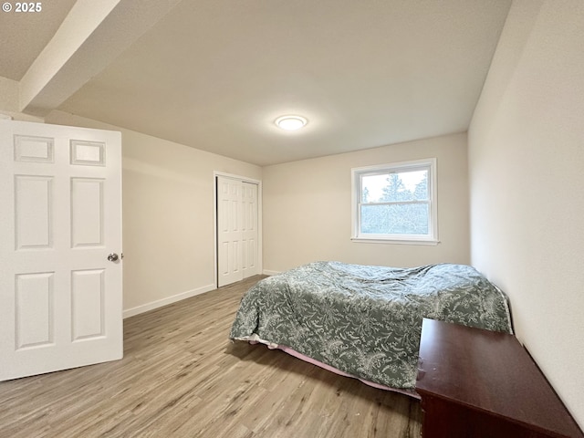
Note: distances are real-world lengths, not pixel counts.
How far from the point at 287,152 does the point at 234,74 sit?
230 cm

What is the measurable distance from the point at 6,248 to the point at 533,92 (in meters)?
3.41

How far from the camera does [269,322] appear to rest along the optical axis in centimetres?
218

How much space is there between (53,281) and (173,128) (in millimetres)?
2019

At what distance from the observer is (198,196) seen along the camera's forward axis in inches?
155

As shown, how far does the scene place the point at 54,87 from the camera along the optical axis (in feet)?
5.63

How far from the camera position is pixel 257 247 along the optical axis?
5184mm

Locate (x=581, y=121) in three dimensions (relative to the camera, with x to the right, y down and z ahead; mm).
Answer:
(842, -282, 694)

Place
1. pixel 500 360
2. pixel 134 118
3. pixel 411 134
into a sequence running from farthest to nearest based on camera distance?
pixel 411 134 > pixel 134 118 > pixel 500 360

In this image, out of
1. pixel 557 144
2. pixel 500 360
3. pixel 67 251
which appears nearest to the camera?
pixel 557 144

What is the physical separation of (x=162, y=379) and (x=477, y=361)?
6.78ft

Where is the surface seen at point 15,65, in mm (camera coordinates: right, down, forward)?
(-2113, -1177, 1830)

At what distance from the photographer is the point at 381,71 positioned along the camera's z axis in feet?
6.21

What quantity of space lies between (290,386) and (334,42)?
2.43 m

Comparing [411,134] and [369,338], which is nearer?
[369,338]

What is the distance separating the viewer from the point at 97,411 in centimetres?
152

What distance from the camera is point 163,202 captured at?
3.46 m

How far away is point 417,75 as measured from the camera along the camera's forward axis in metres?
1.95

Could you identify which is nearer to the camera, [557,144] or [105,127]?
[557,144]

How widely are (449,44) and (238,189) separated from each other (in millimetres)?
3817

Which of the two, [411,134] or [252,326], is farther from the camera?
[411,134]

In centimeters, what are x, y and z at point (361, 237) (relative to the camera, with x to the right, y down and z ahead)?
(118, 32, 403)

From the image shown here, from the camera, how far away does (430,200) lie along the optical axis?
11.5 feet
